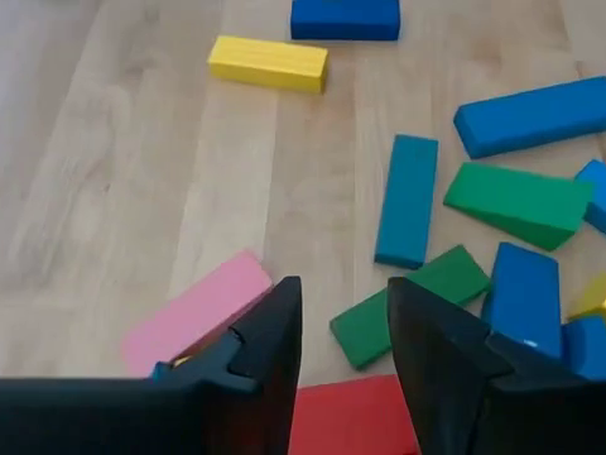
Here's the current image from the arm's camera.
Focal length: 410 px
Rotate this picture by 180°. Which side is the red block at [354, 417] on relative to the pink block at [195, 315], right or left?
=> Left.
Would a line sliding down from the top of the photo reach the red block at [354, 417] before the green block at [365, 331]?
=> No.
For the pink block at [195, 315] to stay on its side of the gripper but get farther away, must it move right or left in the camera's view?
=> Left.
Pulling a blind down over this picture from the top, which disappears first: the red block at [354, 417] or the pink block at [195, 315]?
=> The pink block.
